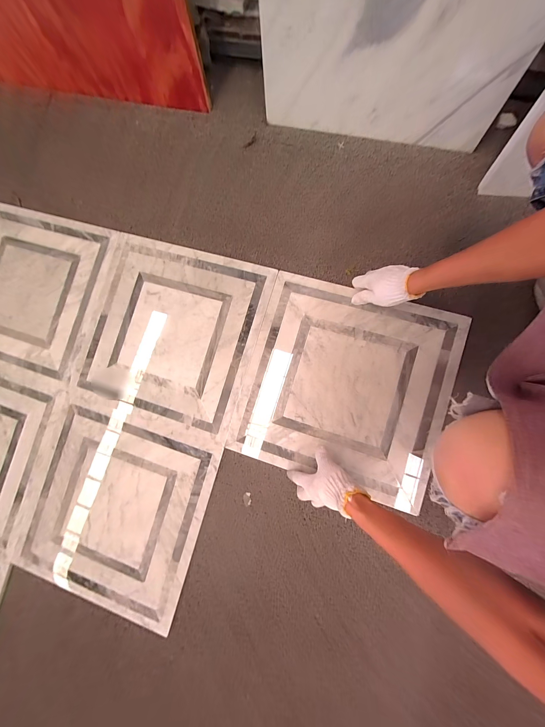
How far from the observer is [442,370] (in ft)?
1.621

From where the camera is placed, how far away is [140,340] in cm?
58.5

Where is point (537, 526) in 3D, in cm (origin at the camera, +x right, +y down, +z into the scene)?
(18.0, 11.0, 17.1)

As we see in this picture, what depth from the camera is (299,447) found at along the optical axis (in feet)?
1.690

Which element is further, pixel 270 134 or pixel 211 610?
pixel 270 134

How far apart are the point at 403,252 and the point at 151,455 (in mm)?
694

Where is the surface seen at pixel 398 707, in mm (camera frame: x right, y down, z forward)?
(242, 662, 486)

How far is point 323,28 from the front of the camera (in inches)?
17.37

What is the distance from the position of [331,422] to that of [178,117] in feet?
2.684

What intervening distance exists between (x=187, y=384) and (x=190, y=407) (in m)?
0.050

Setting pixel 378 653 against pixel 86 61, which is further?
pixel 86 61

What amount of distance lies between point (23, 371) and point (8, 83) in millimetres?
826

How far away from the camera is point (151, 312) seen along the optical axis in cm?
58.3

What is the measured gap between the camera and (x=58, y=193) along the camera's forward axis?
2.081 ft

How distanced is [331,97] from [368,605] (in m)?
0.996

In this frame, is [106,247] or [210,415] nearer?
[210,415]

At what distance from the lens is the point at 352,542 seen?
1.645ft

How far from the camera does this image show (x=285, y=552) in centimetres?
51.3

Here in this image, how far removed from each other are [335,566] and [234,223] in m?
0.767

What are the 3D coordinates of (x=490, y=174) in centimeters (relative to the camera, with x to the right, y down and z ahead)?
(41.6, -36.1, 48.1)

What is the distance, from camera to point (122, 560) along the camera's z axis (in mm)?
543
